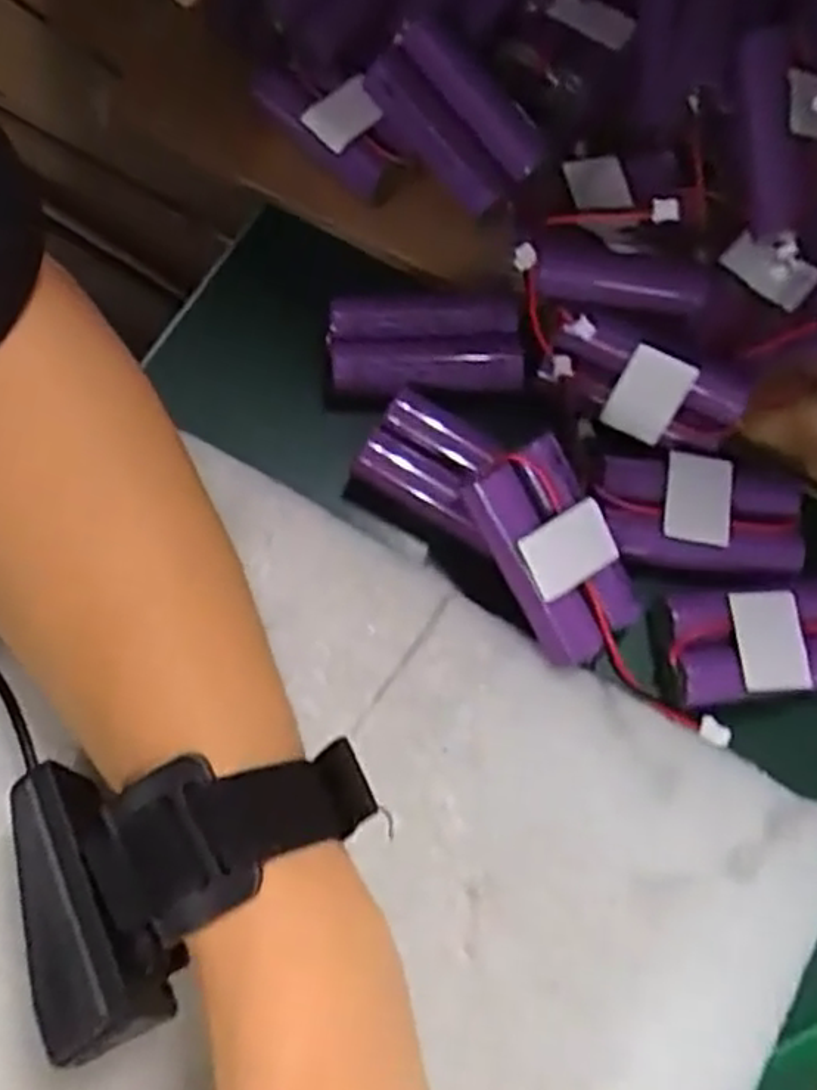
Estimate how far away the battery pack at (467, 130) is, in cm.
32.4
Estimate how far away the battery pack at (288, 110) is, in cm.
35.0
